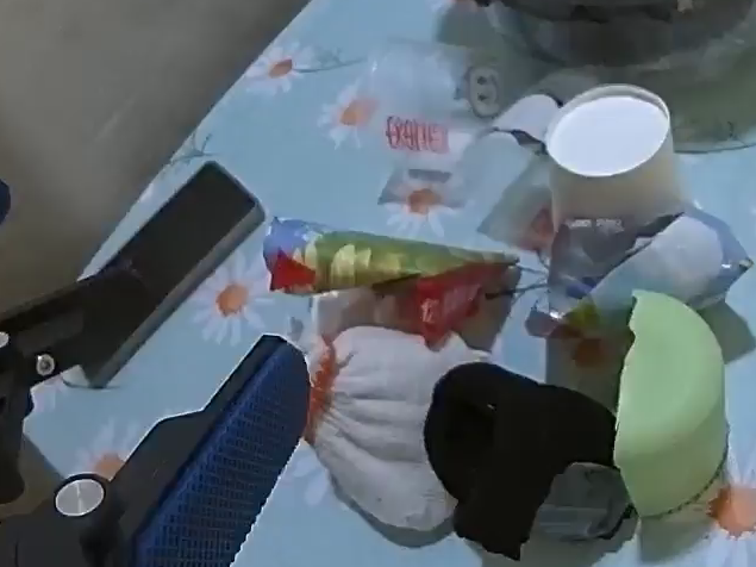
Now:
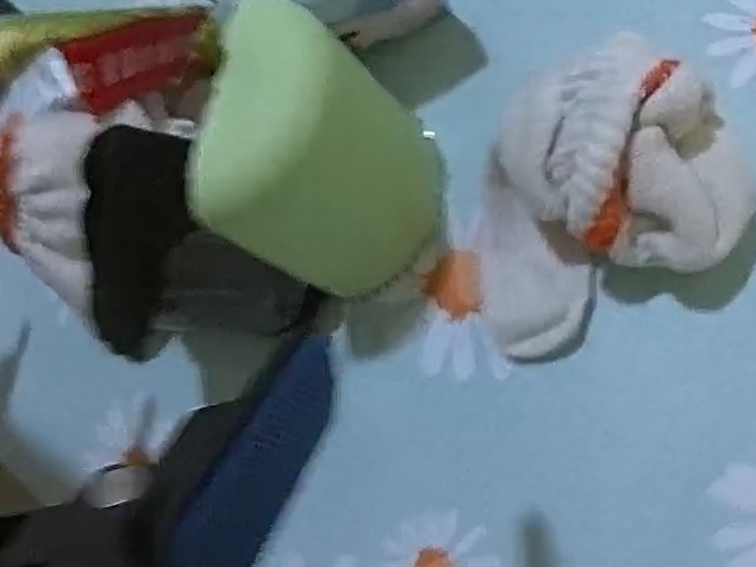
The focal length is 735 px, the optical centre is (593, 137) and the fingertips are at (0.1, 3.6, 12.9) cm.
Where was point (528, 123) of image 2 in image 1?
out of view
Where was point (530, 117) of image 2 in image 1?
out of view
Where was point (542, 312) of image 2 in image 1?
out of view
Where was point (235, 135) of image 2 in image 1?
[646, 406]
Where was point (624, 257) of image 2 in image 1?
out of view
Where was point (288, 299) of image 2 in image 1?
[612, 517]
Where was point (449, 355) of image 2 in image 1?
[728, 561]
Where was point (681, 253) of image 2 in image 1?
out of view
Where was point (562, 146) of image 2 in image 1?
out of view
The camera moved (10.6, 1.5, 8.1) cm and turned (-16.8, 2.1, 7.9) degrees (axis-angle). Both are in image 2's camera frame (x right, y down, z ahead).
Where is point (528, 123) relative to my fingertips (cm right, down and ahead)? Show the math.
In image 1: out of view, so can't triangulate
Estimated depth ≈ 19.7 cm
Right of the camera = (x - centre x) × depth / focal length = (528 - 593) × 19.7 / 735 = -1.7 cm
Down from the camera = (y - centre y) × depth / focal length = (123 - 137) × 19.7 / 735 = -0.4 cm
Offset = (right, down, depth) - fingertips = (-1.7, -0.4, 19.7) - (0.1, 3.6, 12.9) = (-1.8, -4.0, 6.8) cm
Is that point where the fingertips would close? no
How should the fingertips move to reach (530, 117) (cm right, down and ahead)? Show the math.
In image 1: out of view, so can't triangulate
Estimated depth ≈ 19.7 cm
Right of the camera = (x - centre x) × depth / focal length = (530 - 593) × 19.7 / 735 = -1.7 cm
Down from the camera = (y - centre y) × depth / focal length = (117 - 137) × 19.7 / 735 = -0.5 cm
Offset = (right, down, depth) - fingertips = (-1.7, -0.5, 19.7) - (0.1, 3.6, 12.9) = (-1.8, -4.1, 6.8) cm
Is that point where the fingertips would close? no
